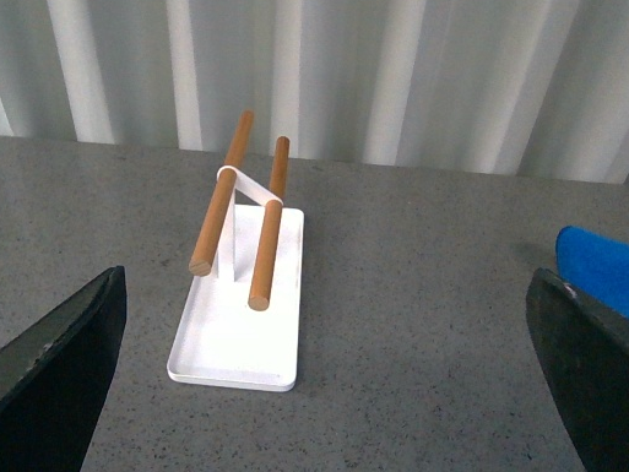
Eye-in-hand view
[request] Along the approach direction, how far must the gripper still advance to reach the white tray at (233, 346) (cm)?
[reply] That'd be 22.0 cm.
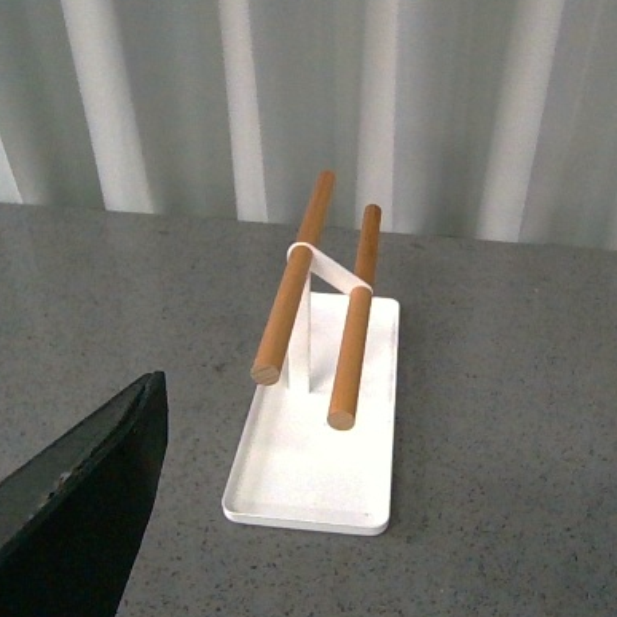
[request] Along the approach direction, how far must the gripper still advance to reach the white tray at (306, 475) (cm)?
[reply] That'd be 22.0 cm.
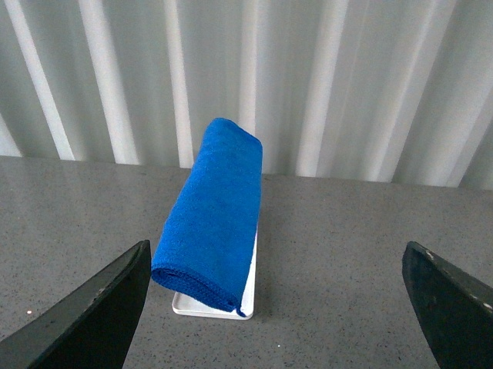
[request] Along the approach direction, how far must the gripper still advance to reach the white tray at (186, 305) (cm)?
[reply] That'd be 19.3 cm.
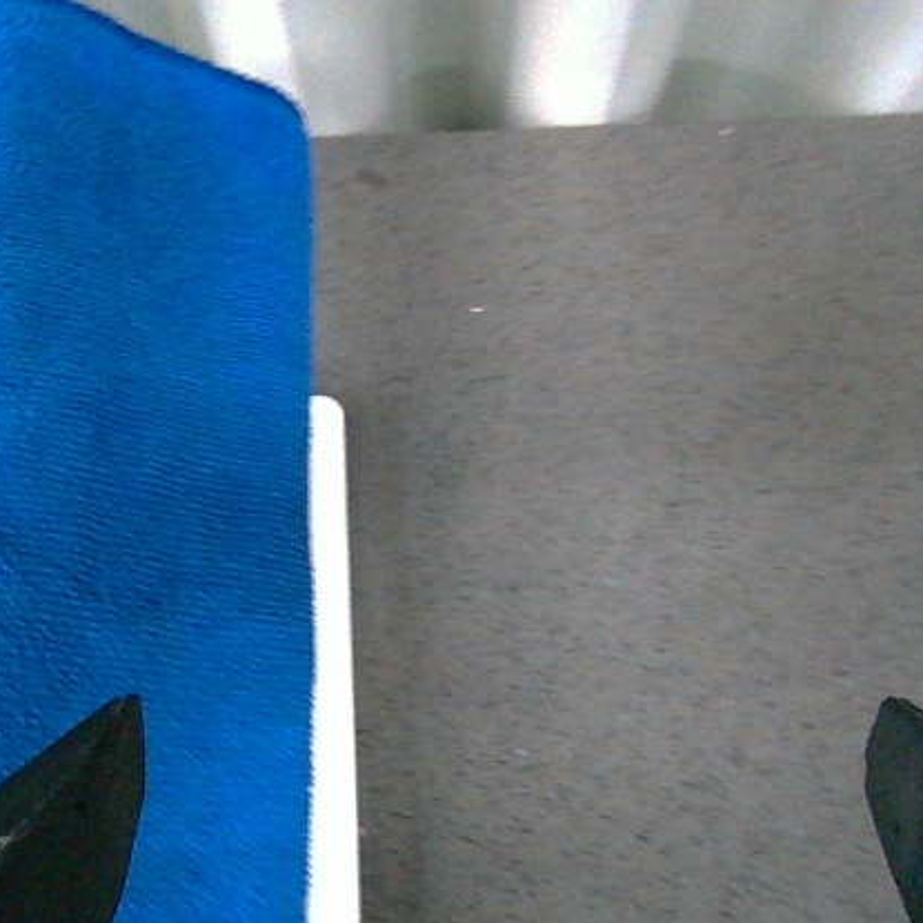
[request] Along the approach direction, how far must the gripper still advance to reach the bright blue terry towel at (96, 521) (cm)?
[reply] That'd be 10.5 cm.
